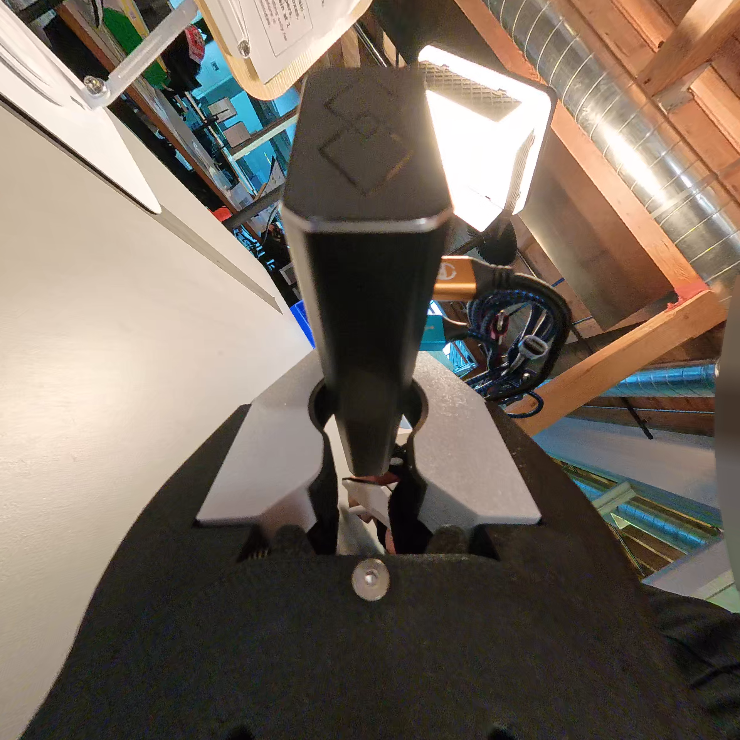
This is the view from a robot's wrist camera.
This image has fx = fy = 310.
Prompt: Is the camera closer to the point at [683, 138] than to the point at [444, 502]? Yes or no?
Response: no

Prompt: Figure out whether the point at [614, 4] or the point at [560, 541] is nearer the camera.
Response: the point at [560, 541]

Prompt: What's the straight distance from the point at [163, 343] over to the point at [444, 502], in centimeters?
Response: around 19.9 centimeters

Prompt: If I'm looking through this camera, how far away is the point at [659, 497], in centimeters?
Response: around 256.4 centimeters

Prompt: Find the distance between the point at [683, 138] and the point at [659, 497]. I need it in centimeters.
Response: around 257.5 centimeters

Prompt: What's the depth to the point at [163, 343], in centimeters?
Response: around 19.4 centimeters

